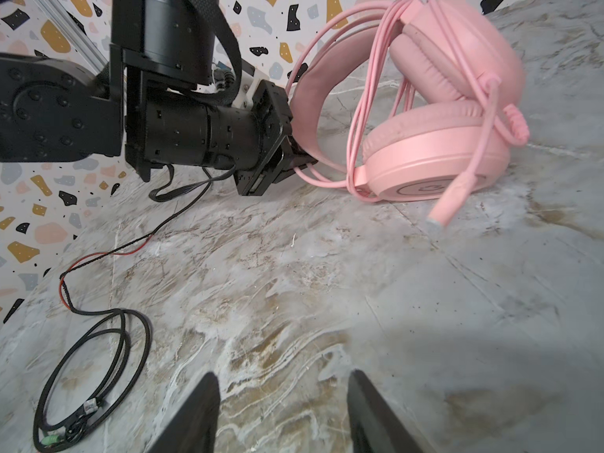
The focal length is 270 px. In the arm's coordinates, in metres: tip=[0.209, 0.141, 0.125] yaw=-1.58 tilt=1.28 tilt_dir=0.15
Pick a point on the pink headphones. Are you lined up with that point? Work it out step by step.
Pink headphones: pixel (437, 151)
Going straight down, the gripper lands at: (362, 438)
Gap right in the picture ≈ 0.097 m
Gap up in the picture ≈ 0.125 m
Picture right, in the arm's axes = (cos(yaw), sin(yaw)) = (cos(-1.58), sin(-1.58)) = (-0.009, -1.000)
Picture up, in the arm's axes = (-sin(yaw), cos(yaw)) = (1.000, -0.009)
Move = gap right · picture right + gap up · picture up = 0.097 · (-0.009, -1.000) + 0.125 · (1.000, -0.009) = (0.124, -0.098) m
Target = tip + move = (0.209, 0.141) + (0.124, -0.098) = (0.333, 0.043) m
Length of the move = √(0.124² + (-0.098)²) = 0.158 m
Lined up (within 0.02 m)? 0.158 ≥ 0.02, so no
